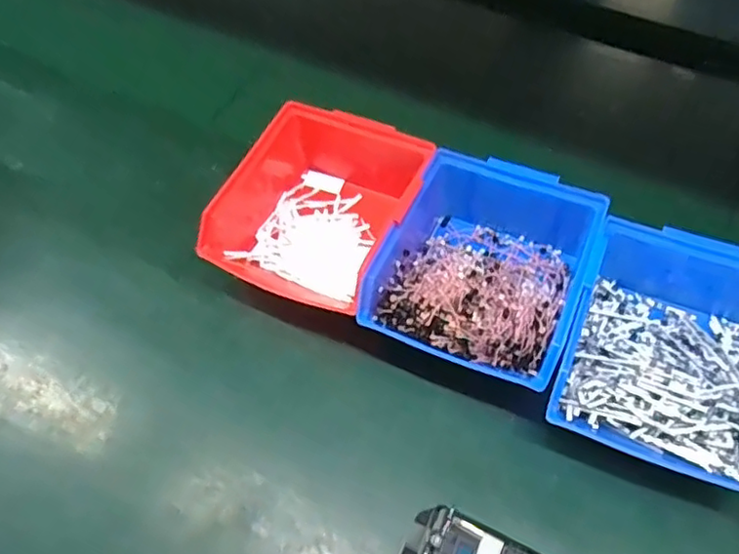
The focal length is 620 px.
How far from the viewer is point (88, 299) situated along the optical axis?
0.45m

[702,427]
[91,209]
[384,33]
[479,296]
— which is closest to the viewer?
[702,427]

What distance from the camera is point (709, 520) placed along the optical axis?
0.34 meters

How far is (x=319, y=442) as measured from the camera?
379 mm

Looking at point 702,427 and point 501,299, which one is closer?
point 702,427

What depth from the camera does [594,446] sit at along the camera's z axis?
364mm

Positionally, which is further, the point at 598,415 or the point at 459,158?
the point at 459,158

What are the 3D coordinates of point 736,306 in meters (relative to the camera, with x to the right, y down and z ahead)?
(0.247, 0.020, 0.404)

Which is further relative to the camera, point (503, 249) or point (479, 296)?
point (503, 249)

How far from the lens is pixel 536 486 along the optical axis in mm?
358

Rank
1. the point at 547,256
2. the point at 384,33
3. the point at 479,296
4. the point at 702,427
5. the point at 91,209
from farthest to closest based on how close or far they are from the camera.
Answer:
the point at 384,33, the point at 91,209, the point at 547,256, the point at 479,296, the point at 702,427

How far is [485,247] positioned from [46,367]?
1.007 ft

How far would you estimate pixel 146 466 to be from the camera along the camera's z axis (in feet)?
1.25

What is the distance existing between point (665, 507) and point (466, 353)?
14.4 centimetres

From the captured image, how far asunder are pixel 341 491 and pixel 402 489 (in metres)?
0.04

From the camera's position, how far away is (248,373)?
0.41 m

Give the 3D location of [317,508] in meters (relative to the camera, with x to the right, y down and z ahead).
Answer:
(-0.029, 0.133, 0.359)

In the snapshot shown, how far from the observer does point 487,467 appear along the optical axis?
1.193 feet

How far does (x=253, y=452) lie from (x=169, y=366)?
3.31 inches

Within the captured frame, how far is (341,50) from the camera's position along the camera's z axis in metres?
1.27

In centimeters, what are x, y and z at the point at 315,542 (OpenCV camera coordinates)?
(-2.9, 14.8, 34.8)

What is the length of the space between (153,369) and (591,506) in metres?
0.28

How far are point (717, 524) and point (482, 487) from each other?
13.2 cm
